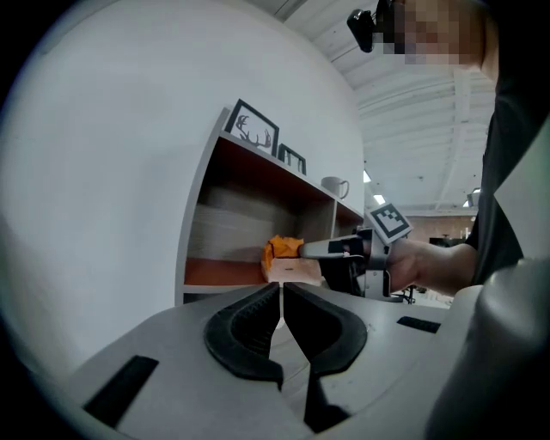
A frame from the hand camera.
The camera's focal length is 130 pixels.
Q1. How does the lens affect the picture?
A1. It gives a wide fisheye view with curved lines and dark corners.

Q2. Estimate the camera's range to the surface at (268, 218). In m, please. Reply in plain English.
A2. Somewhere near 0.361 meters.

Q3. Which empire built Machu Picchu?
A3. The Inca Empire

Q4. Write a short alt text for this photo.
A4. A wide-angle gripper view of a person reaching a handheld device toward an orange item in a shelf unit.

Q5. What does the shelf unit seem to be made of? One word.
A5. Wood

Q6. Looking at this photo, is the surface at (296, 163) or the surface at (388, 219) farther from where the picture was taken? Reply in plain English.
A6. The surface at (296, 163) is further away.

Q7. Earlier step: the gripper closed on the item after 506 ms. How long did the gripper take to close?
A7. 506 ms

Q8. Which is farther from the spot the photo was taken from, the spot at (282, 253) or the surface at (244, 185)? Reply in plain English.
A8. The farther one is the surface at (244, 185).

